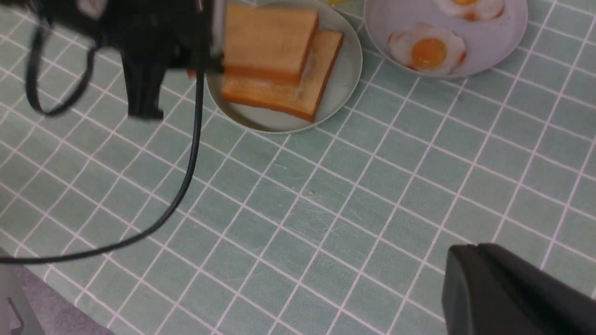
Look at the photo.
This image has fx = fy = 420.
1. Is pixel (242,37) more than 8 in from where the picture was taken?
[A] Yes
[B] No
A
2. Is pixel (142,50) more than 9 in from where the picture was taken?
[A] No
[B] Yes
B
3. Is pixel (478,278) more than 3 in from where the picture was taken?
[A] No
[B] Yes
B
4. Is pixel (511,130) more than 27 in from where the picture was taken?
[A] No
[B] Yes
A
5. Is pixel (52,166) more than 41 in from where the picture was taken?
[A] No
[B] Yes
A
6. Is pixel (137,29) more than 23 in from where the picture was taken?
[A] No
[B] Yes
A
